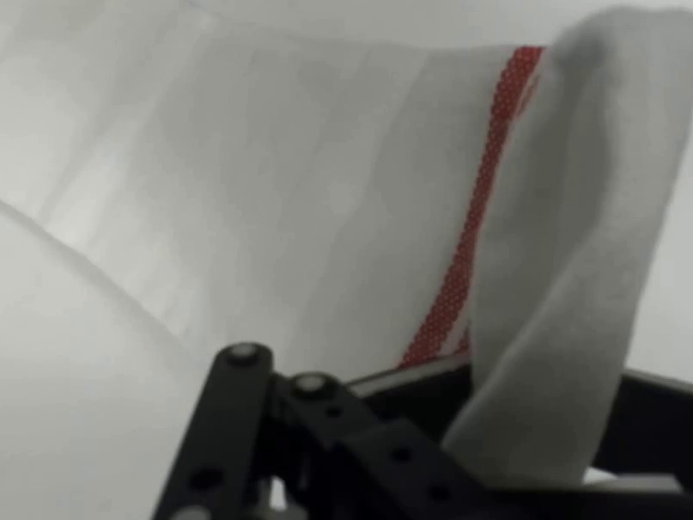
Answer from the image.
Work out how far the towel at (303, 181) is from the camera's viewpoint.
=> 403mm
Which of point (566, 391) and point (46, 193) is at the front, depth-wise?
=> Point (566, 391)
Estimate depth: point (51, 6).
=> 353mm
Depth estimate for point (653, 454), please.
=> 128mm
closest to cam between point (277, 393) and point (15, 433)?
=> Point (277, 393)
How far back from the lens is point (0, 424)?
=> 444mm
what's the real distance point (277, 393) to the towel at (303, 181)
=> 293mm
